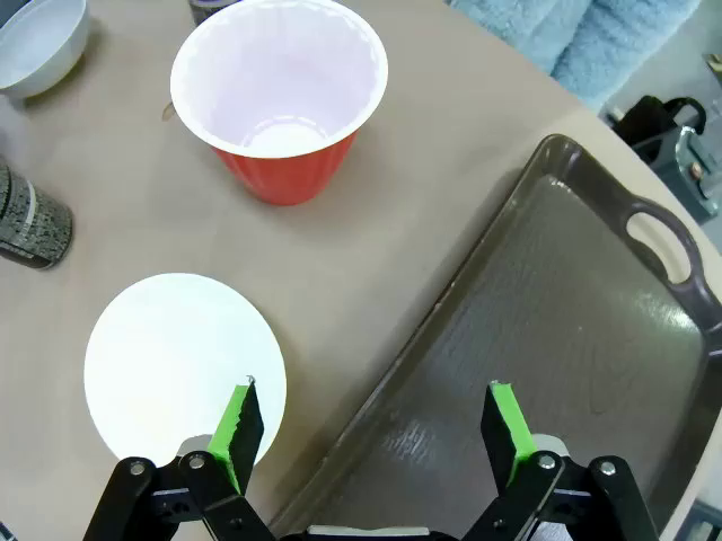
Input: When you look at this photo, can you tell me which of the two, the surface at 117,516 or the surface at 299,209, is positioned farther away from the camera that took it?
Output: The surface at 299,209.
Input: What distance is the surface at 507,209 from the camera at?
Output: About 257 mm.
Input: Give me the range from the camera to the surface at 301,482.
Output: About 230 mm.
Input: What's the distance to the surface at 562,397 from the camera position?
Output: About 255 mm.
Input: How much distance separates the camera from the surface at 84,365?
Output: About 225 mm.
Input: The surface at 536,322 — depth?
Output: About 262 mm.
